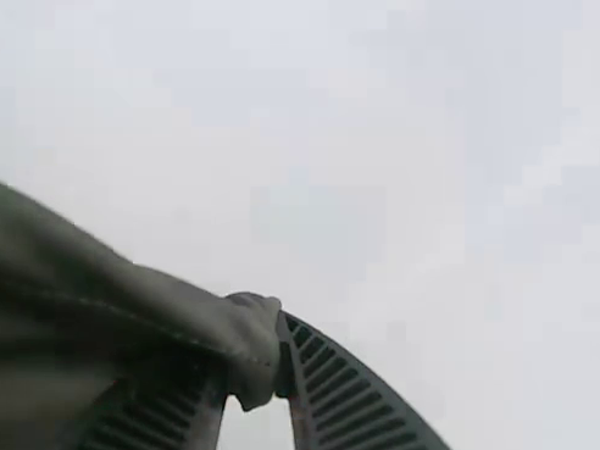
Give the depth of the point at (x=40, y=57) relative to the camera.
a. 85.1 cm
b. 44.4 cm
b. 44.4 cm
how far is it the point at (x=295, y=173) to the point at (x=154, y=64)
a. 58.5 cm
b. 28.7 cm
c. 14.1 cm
c. 14.1 cm
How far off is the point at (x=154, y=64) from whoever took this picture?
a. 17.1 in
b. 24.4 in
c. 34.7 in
a. 17.1 in
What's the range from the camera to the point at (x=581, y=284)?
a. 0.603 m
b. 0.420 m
b. 0.420 m
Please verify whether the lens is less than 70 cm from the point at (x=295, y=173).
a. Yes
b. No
a. Yes
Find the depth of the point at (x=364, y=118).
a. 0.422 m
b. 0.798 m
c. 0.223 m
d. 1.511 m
a. 0.422 m
